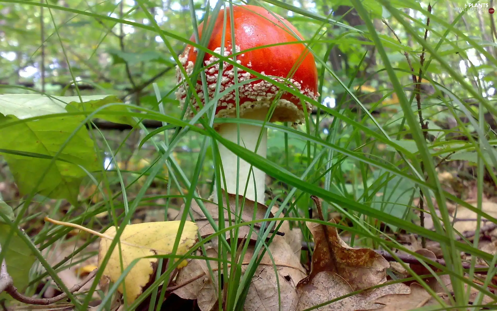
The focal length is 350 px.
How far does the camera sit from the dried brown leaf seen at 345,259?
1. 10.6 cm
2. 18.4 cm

2

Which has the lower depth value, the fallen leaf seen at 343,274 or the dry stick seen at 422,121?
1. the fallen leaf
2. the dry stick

1

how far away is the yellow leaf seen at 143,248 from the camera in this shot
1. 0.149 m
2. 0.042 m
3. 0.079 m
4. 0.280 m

1

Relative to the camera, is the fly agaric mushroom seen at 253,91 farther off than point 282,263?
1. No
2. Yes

2

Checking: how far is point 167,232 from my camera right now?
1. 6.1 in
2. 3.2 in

1

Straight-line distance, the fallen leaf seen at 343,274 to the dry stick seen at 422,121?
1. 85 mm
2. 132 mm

2

